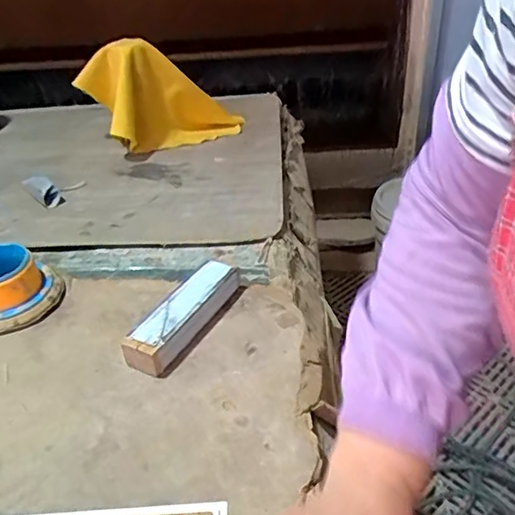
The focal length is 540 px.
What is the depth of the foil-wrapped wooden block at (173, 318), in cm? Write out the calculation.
Opposite edges: (226, 264), (133, 367)
True size ≈ 14.4 cm
Apparent size = sqrt((226 - 133)^2 + (367 - 264)^2) = 139 px
Distance from the camera = focal length * true size / apparent size = 540 * 14.4 / 139 = 55.9 cm
